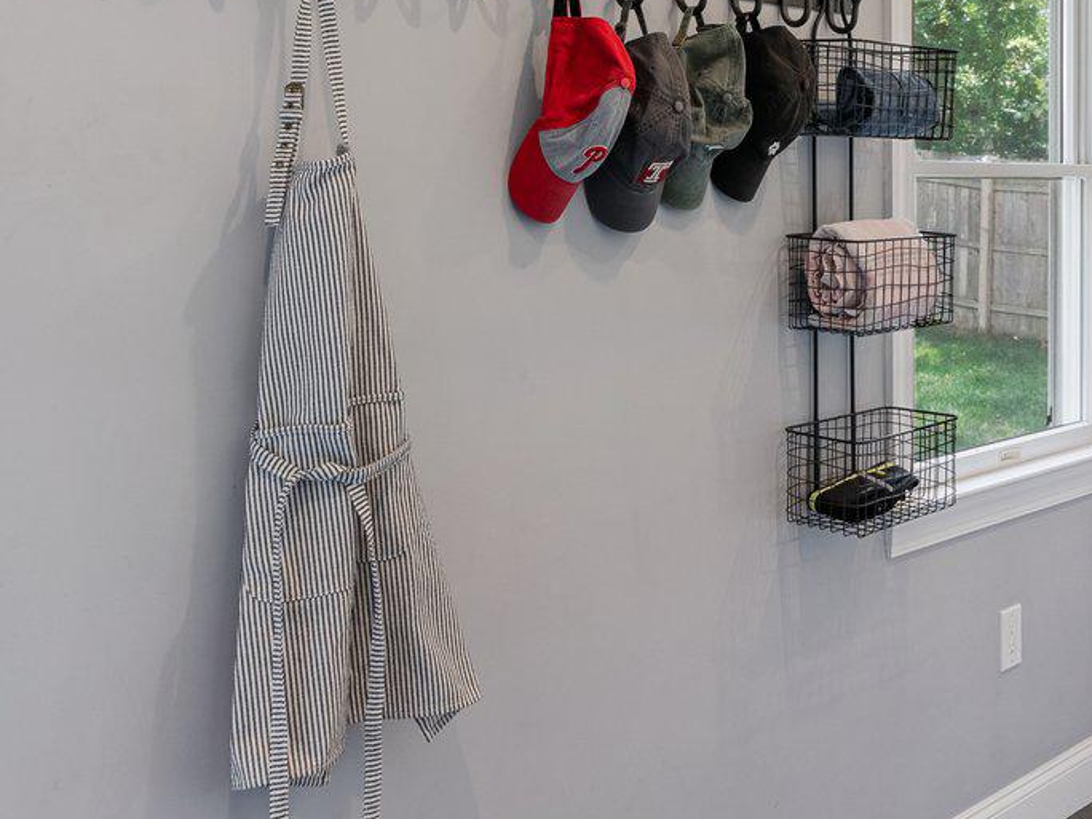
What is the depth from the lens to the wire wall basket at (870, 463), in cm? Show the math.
Edges: (786, 471), (955, 471)
Real size across the line of sight ≈ 28.9 cm
Size in the image = 955 - 786 = 169 px
Focal length ≈ 1450 px
Distance from the camera = focal length · real size / size in the image = 1450 · 28.9 / 169 = 248.0 cm
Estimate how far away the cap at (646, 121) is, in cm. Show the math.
Edges: (667, 36), (611, 231)
Real size across the line of sight ≈ 29.2 cm
Size in the image = √((667 - 611)² + (231 - 36)²) = 203 px
Distance from the camera = focal length · real size / size in the image = 1450 · 29.2 / 203 = 208.6 cm
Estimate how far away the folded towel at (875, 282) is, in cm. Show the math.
Edges: (804, 278), (947, 278)
Real size across the line of sight ≈ 24.5 cm
Size in the image = 947 - 804 = 143 px
Distance from the camera = focal length · real size / size in the image = 1450 · 24.5 / 143 = 248.4 cm
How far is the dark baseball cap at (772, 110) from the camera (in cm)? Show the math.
Edges: (788, 26), (746, 203)
Real size across the line of sight ≈ 28.2 cm
Size in the image = √((788 - 746)² + (203 - 26)²) = 182 px
Distance from the camera = focal length · real size / size in the image = 1450 · 28.2 / 182 = 224.7 cm
